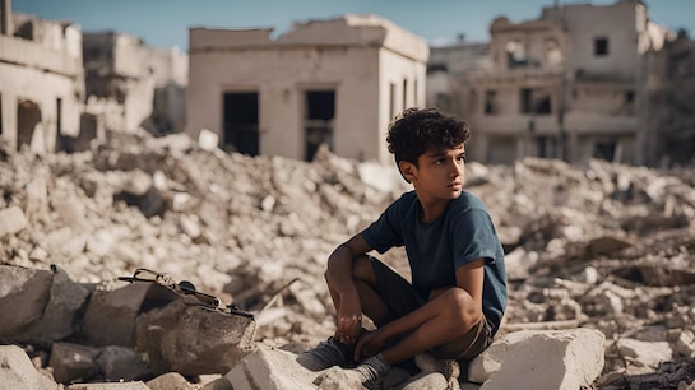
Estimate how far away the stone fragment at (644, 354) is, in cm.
405.9
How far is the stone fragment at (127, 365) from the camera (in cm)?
385.2
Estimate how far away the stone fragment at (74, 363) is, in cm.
385.9
